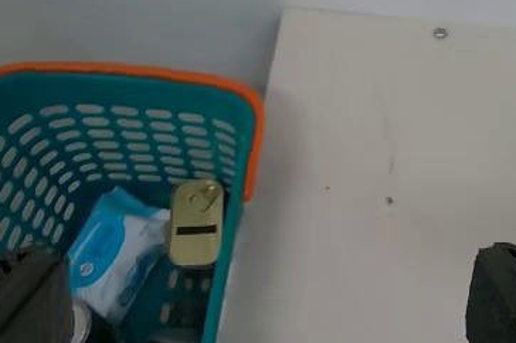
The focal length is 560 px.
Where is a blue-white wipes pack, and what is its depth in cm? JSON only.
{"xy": [116, 248], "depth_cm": 55.7}
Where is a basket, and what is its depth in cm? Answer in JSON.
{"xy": [31, 141], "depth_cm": 54.0}
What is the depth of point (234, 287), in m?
0.458
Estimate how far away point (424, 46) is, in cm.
56.9
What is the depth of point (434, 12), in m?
0.573
